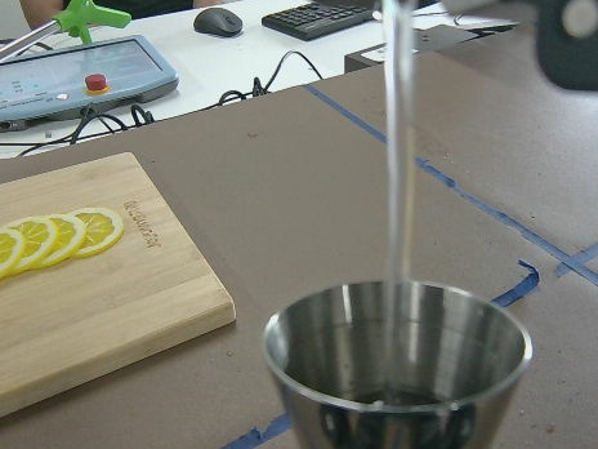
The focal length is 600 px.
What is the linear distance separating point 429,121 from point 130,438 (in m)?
0.441

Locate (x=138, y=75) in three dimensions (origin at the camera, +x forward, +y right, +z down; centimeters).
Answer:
(96.1, -25.3, -23.6)

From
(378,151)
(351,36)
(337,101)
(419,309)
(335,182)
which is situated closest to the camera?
(419,309)

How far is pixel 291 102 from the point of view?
0.686 meters

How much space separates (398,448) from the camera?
0.472 feet

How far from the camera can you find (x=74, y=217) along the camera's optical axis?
0.471 metres

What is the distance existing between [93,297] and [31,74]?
2.280ft

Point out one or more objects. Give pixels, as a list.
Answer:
- thin clear stream (400, 127)

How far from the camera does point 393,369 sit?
19.2cm

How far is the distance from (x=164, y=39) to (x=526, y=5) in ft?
3.847

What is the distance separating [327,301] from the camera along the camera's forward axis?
0.618ft

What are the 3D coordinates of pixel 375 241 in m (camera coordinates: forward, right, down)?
(0.474, 0.061, 0.014)

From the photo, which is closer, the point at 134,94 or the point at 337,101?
the point at 337,101

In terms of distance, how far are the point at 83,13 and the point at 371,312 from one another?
988mm

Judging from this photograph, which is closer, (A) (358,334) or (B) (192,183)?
(A) (358,334)

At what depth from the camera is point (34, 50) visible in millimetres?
1042

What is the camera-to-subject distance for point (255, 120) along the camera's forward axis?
652mm

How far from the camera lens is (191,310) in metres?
0.397
